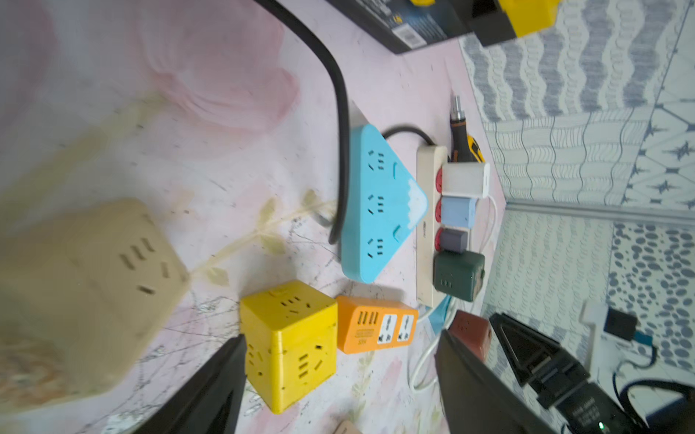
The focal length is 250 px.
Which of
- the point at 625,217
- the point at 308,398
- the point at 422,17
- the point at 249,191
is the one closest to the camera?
the point at 249,191

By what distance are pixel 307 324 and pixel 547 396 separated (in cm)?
32.2

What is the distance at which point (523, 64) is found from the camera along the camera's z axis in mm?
471

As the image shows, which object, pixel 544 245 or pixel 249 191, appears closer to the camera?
pixel 249 191

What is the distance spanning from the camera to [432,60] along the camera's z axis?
1.241ft

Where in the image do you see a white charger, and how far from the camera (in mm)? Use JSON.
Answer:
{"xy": [464, 180], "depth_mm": 360}

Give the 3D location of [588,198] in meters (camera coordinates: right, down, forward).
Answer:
(0.707, -0.052, 0.742)

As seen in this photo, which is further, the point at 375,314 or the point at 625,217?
the point at 625,217

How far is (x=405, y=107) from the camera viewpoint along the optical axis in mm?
342

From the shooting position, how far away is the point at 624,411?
0.931 ft

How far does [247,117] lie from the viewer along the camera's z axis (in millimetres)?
188

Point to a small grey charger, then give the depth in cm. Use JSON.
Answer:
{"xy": [452, 240], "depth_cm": 38.9}

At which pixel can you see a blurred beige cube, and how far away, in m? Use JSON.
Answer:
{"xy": [82, 295], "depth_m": 0.087}

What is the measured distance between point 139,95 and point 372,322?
283 mm

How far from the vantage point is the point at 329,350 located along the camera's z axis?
0.20 metres

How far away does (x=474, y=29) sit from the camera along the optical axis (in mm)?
220

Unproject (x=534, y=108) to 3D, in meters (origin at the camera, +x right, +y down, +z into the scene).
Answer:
(0.410, -0.223, 0.545)

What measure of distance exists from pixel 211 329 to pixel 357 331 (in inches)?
5.78

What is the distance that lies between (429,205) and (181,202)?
32.5 cm

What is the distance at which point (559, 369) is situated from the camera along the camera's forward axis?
0.30 m
